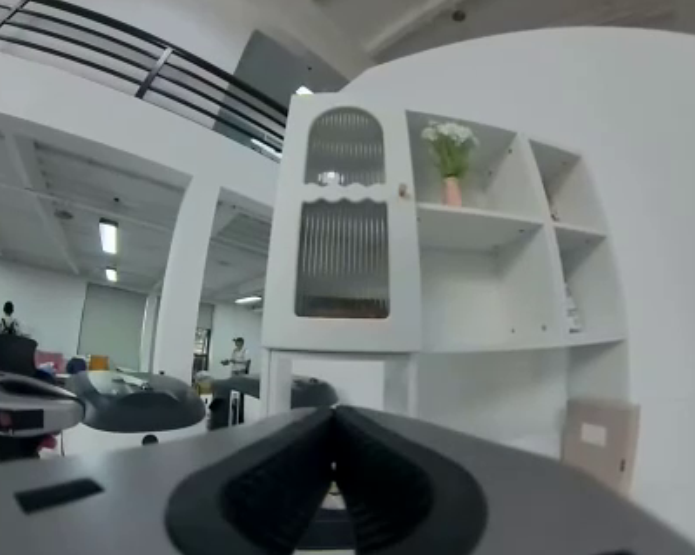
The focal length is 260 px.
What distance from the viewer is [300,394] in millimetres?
1195

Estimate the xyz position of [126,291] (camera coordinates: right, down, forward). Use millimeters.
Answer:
(-5221, 344, 5099)

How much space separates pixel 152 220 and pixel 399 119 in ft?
10.027

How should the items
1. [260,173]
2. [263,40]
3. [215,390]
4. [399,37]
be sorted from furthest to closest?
[399,37] → [263,40] → [260,173] → [215,390]

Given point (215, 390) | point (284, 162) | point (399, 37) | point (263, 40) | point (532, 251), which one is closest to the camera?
point (284, 162)

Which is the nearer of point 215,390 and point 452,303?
point 452,303

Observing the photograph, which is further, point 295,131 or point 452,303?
point 452,303

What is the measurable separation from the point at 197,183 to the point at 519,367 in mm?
2116

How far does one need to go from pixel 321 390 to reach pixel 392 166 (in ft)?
3.764

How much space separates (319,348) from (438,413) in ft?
2.005

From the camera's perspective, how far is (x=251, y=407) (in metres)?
1.158

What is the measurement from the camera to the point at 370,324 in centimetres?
48.7

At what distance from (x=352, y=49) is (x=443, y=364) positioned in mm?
5036

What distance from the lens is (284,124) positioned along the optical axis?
2.544 metres

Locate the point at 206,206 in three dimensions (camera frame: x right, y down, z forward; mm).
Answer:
(-986, -501, 1670)

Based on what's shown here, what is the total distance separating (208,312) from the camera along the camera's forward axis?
6.120 metres

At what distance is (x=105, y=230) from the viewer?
2.232 m

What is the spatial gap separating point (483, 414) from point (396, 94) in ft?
6.853

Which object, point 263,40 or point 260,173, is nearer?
point 260,173

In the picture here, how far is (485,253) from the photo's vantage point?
827 mm

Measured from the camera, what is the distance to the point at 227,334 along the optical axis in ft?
19.947

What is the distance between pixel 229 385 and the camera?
130.0cm

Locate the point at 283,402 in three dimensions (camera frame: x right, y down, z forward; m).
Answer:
(-0.131, 0.259, 0.505)
